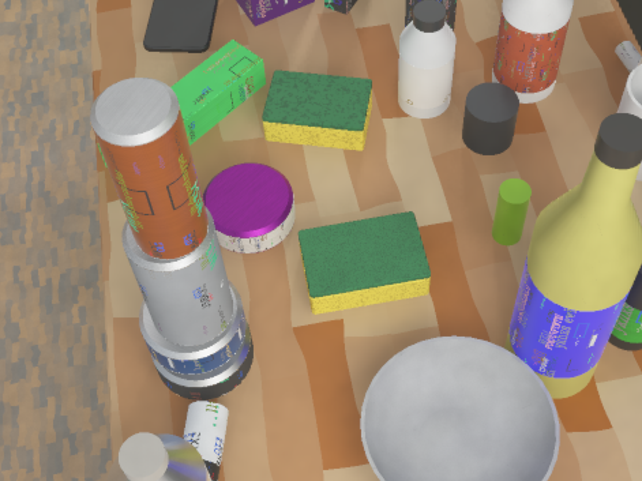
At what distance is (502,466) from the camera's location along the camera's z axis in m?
0.77

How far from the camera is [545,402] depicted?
0.76 metres

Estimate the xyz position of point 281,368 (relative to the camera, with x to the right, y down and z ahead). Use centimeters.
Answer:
(-3.4, 11.0, 83.1)

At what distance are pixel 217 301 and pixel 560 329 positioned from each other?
255 millimetres

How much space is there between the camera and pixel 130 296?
876 millimetres

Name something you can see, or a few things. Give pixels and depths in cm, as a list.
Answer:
- bottle (533,26): 89.0 cm

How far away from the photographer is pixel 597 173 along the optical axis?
593mm

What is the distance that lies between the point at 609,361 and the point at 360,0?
1.603 ft

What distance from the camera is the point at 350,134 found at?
93.4 centimetres

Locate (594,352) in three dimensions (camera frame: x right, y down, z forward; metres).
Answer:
(0.210, 0.085, 0.744)

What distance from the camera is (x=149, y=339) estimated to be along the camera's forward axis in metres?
0.77

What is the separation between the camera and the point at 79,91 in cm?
200.4

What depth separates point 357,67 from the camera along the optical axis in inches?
39.99
